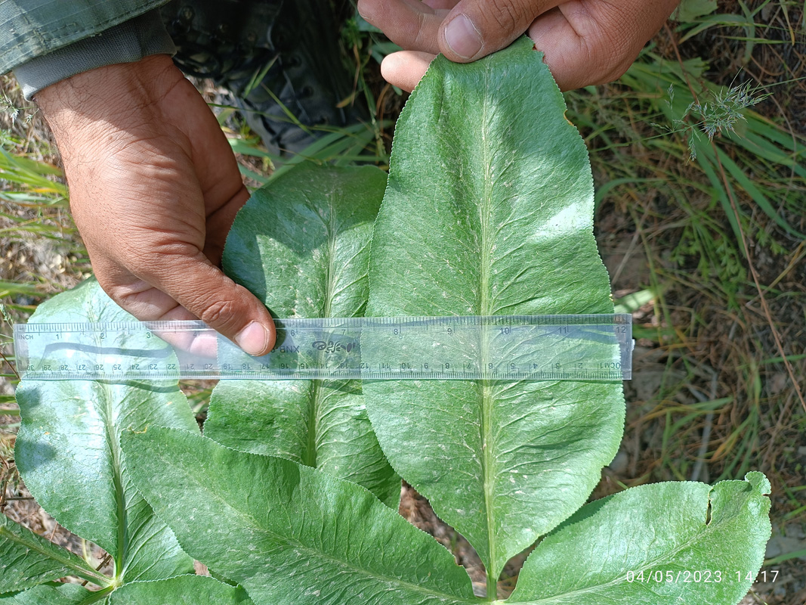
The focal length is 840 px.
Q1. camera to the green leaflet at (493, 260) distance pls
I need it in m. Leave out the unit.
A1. 0.386

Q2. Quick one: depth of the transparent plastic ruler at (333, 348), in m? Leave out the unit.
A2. 0.426

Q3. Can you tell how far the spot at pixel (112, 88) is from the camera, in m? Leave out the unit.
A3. 0.422

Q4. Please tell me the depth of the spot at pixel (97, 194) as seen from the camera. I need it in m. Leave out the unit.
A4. 0.423

